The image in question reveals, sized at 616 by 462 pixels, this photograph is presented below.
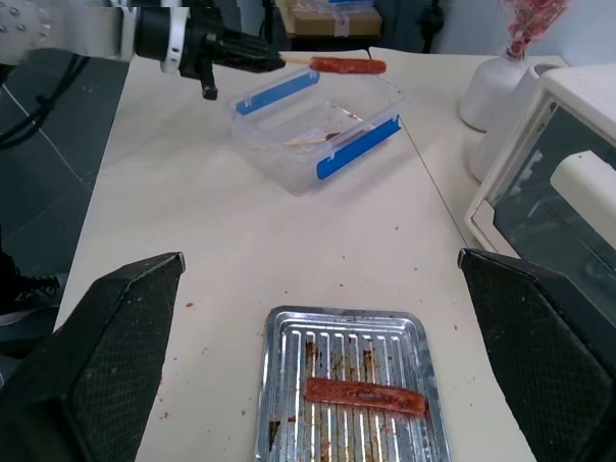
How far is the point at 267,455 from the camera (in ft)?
0.921

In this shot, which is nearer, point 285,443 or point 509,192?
point 285,443

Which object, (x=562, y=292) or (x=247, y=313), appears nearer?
(x=562, y=292)

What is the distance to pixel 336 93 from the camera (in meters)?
0.612

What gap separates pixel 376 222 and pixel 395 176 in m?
0.090

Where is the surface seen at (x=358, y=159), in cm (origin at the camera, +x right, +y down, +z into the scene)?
(6.6, -9.4, 53.2)

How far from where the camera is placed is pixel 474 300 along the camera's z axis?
3.82 inches

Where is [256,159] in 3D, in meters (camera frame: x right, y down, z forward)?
(-0.065, -0.090, 0.509)

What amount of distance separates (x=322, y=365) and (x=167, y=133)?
370 mm

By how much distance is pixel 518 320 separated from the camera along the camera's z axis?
77 millimetres

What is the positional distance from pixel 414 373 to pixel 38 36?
16.28 inches

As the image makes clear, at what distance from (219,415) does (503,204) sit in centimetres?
31.5

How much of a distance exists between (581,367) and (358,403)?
0.881 ft

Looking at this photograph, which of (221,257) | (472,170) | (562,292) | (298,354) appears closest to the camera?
(562,292)

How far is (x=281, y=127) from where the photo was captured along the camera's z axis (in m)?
0.559

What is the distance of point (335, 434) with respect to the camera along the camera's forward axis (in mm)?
295

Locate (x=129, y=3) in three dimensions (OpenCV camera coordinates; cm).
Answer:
(-15.3, -19.4, 34.1)

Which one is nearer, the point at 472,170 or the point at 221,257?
the point at 221,257

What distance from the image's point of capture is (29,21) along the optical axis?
31.4cm

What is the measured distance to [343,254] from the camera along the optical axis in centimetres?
41.8

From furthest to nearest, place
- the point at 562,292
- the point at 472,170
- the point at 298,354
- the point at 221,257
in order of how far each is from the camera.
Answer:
the point at 472,170
the point at 221,257
the point at 298,354
the point at 562,292

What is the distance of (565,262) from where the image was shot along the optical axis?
341 millimetres

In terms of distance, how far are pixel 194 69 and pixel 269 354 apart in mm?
274
